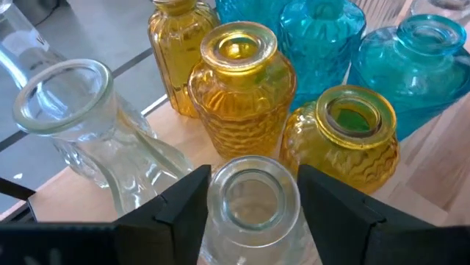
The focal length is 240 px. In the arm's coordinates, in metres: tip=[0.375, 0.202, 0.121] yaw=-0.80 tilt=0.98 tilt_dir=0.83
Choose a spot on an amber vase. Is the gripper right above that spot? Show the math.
Amber vase: pixel (242, 78)
Where the gripper would land: (258, 176)
Offset right in the picture: about -0.006 m
Offset up in the picture: about 0.054 m
Picture right, in the arm's axes = (cos(yaw), sin(yaw)) = (cos(-0.80), sin(-0.80)) = (0.697, -0.717)
Picture up, in the arm's axes = (-sin(yaw), cos(yaw)) = (0.717, 0.697)
Move = offset right * picture right + offset up * picture up = -0.006 * (0.697, -0.717) + 0.054 * (0.717, 0.697) = (0.035, 0.042) m
New position = tip + move = (0.375, 0.202) + (0.035, 0.042) = (0.410, 0.244) m
Distance to move = sqrt(0.035^2 + 0.042^2) = 0.055 m
Lined up (within 0.02 m)? 0.055 >= 0.02, so no
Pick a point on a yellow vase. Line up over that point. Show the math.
Yellow vase: pixel (338, 137)
Where the gripper would land: (258, 176)
Offset right in the picture: about 0.037 m
Offset up in the picture: about 0.013 m
Picture right, in the arm's axes = (cos(yaw), sin(yaw)) = (cos(-0.80), sin(-0.80)) = (0.697, -0.717)
Picture up, in the arm's axes = (-sin(yaw), cos(yaw)) = (0.717, 0.697)
Move = offset right * picture right + offset up * picture up = 0.037 * (0.697, -0.717) + 0.013 * (0.717, 0.697) = (0.035, -0.017) m
New position = tip + move = (0.375, 0.202) + (0.035, -0.017) = (0.410, 0.185) m
Distance to move = sqrt(0.035^2 + (-0.017)^2) = 0.039 m
Already lined up (within 0.02 m)? 0.039 >= 0.02, so no
